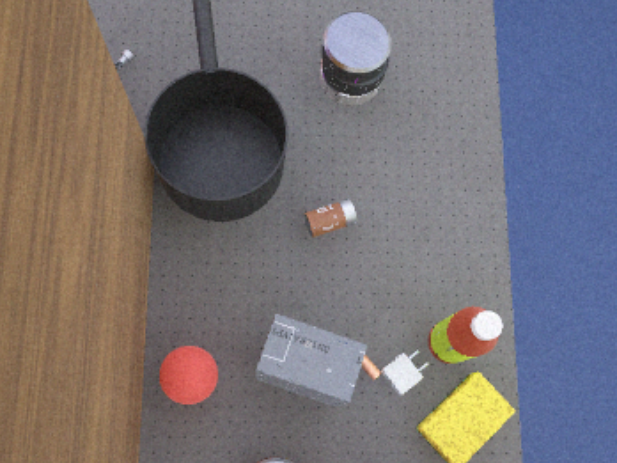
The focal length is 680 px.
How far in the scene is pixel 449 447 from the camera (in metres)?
0.799

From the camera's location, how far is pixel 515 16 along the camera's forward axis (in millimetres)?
1955

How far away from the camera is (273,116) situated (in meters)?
0.876

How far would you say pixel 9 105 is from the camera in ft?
1.295

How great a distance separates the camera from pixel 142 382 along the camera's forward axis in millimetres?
826

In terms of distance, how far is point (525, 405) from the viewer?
166.0 centimetres

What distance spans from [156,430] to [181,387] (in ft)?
0.285

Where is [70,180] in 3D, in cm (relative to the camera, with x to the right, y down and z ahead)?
(-17.8, -3.8, 51.5)

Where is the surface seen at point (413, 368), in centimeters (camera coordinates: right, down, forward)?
(13.0, 16.8, 83.5)

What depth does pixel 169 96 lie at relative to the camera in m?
0.850

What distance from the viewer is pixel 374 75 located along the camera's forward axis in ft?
2.847
